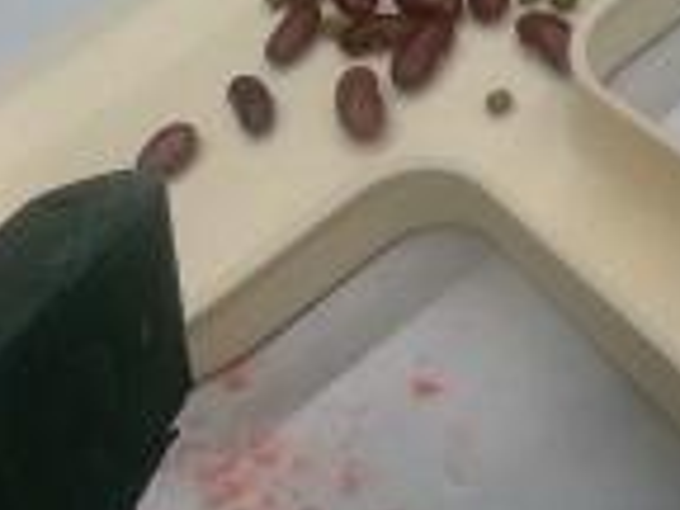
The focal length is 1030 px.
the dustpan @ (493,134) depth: 18 cm
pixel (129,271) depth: 10 cm
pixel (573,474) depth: 14 cm
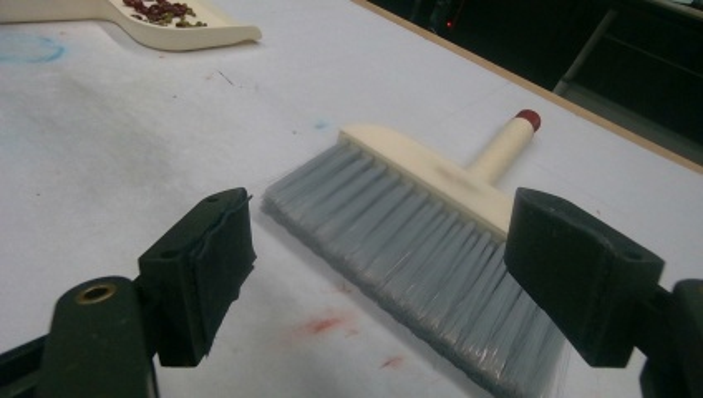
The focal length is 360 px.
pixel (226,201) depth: 9 cm
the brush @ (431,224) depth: 19 cm
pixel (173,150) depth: 21 cm
